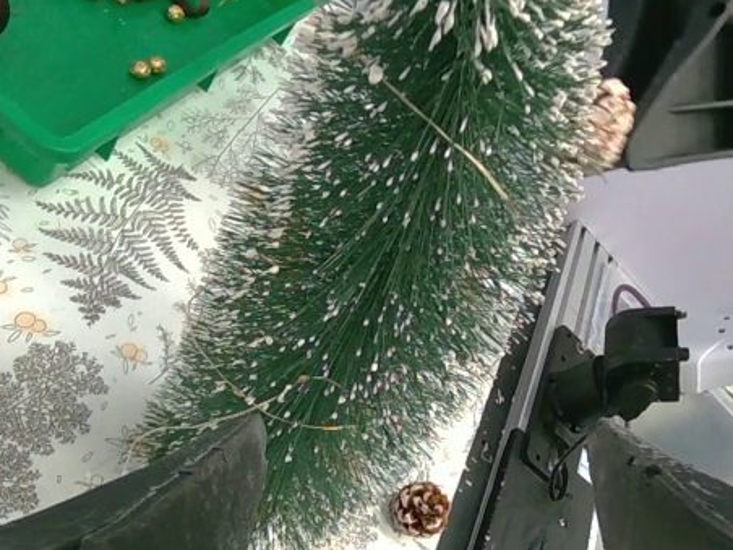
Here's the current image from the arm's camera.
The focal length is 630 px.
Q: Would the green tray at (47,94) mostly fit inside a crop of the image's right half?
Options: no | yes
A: no
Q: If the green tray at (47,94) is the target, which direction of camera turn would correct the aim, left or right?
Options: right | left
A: left
